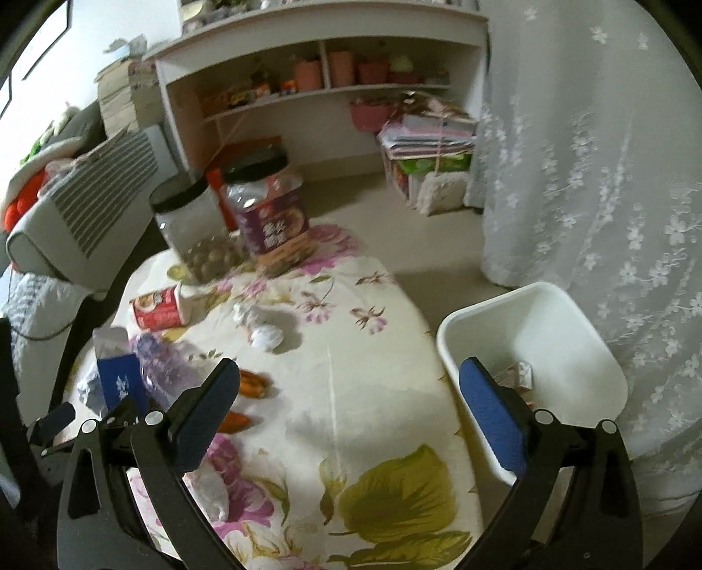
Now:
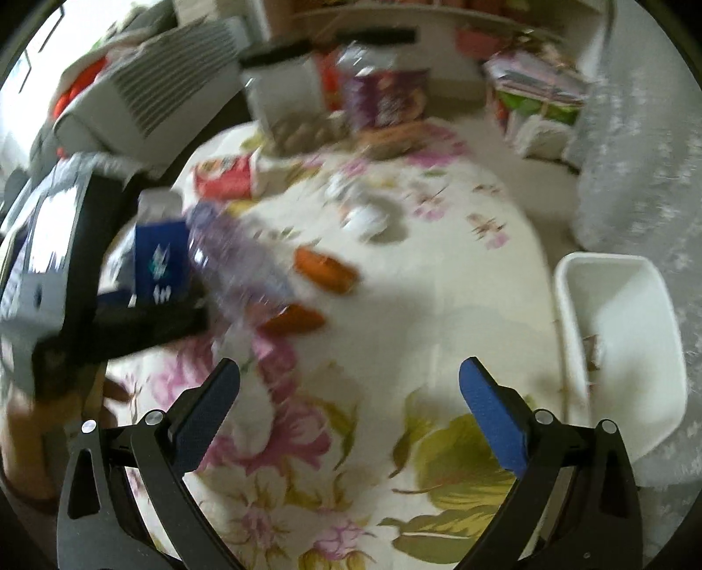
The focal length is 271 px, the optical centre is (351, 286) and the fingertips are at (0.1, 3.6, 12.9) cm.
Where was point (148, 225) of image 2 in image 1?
[106, 358]
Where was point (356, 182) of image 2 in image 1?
[252, 308]
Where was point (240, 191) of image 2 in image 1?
[171, 321]
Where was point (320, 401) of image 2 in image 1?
[258, 478]
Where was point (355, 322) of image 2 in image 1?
[271, 416]
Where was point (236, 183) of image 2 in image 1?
[167, 314]
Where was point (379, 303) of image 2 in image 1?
[286, 399]
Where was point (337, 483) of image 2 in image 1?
[286, 535]
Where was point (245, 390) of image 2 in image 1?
[204, 476]
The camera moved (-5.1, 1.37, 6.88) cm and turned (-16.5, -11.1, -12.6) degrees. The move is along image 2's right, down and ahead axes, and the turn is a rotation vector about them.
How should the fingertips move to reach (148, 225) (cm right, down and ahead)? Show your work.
Same point in image 1: (106, 358)
Lens distortion: too large to triangulate
Estimated depth ≈ 18.7 cm
Right of the camera ≈ -18.1 cm
Down from the camera ≈ -5.5 cm
From the fingertips = (right, down, depth) - fingertips = (-18.1, -5.5, 18.7) - (0.1, 3.6, 12.9) = (-18.2, -9.1, 5.8) cm
If I closed now, would that point be between the fingertips? no
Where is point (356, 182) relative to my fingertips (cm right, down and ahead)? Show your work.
Same point in image 1: (252, 308)
Lens distortion: too large to triangulate
Estimated depth ≈ 22.7 cm
Right of the camera ≈ 0.5 cm
Down from the camera ≈ -9.2 cm
From the fingertips = (right, down, depth) - fingertips = (0.5, -9.2, 22.7) - (0.1, 3.6, 12.9) = (0.4, -12.8, 9.8) cm
If I closed now, would that point be between the fingertips? no
